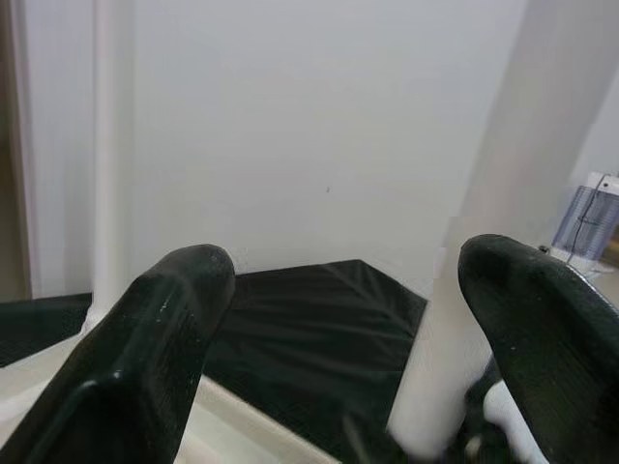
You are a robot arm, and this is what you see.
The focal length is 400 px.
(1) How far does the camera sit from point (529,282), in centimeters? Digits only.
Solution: 7.4
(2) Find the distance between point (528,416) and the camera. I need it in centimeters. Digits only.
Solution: 7.3
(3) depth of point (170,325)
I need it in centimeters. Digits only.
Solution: 6.4
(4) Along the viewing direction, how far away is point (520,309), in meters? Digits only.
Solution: 0.075
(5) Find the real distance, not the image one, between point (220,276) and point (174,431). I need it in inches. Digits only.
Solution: 1.3
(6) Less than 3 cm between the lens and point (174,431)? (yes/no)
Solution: No.
